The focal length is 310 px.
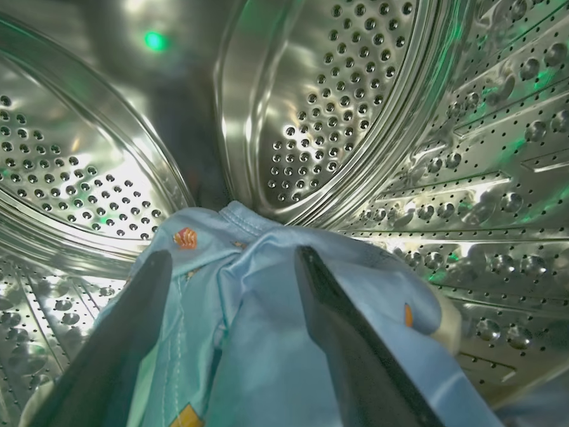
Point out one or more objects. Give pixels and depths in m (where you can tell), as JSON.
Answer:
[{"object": "perforated steel drum", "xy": [503, 189], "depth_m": 0.234}, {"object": "clothes", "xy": [268, 335]}]

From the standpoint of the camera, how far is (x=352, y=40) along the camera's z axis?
0.28 metres

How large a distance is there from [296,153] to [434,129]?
12.9 cm

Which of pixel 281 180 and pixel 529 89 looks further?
pixel 281 180

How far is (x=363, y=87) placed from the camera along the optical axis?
0.31 metres

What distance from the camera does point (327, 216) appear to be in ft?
1.23

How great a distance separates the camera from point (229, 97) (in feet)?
0.92

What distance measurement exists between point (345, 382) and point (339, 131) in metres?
0.29

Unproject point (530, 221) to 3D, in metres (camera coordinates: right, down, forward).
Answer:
(0.155, 0.005, 0.214)

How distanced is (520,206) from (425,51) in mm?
166

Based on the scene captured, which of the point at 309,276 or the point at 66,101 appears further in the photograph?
the point at 66,101

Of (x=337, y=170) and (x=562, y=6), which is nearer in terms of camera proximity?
(x=562, y=6)

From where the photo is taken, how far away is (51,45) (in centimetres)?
22.8

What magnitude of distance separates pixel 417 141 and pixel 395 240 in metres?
0.10

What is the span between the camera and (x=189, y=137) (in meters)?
0.29

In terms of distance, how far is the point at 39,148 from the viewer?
0.28 metres

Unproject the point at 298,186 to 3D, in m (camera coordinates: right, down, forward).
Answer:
(0.015, -0.030, 0.362)

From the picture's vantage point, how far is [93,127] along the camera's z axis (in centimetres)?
28.3
